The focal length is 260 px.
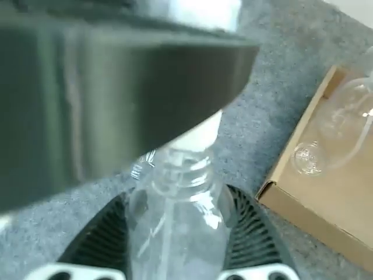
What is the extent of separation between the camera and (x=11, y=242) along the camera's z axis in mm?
196

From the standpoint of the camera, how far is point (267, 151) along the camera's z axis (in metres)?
0.250

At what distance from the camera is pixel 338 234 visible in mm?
185

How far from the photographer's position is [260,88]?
0.292 m

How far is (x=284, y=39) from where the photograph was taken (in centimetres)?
33.7

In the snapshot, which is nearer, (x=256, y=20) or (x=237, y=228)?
(x=237, y=228)

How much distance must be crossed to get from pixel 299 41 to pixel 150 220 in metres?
0.324

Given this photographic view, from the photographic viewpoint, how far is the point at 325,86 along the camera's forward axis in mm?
243

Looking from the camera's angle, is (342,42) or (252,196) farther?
(342,42)

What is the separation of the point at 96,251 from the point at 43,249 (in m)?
0.150

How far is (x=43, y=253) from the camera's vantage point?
0.194 m

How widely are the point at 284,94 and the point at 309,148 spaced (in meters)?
0.070

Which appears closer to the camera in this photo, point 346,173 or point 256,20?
point 346,173

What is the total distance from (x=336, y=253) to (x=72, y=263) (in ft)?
0.673

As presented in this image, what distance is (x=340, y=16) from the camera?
371 millimetres

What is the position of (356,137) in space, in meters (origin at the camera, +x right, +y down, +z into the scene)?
(0.162, -0.003, 0.262)

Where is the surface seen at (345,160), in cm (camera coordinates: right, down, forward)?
(14.4, 1.9, 24.8)

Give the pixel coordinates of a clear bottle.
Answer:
(175, 233)
